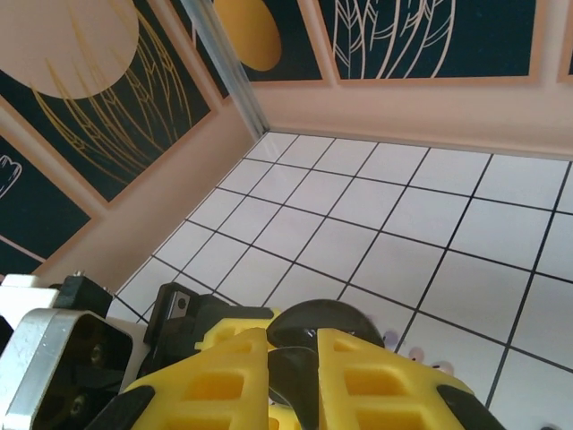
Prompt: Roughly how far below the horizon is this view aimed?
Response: approximately 41 degrees

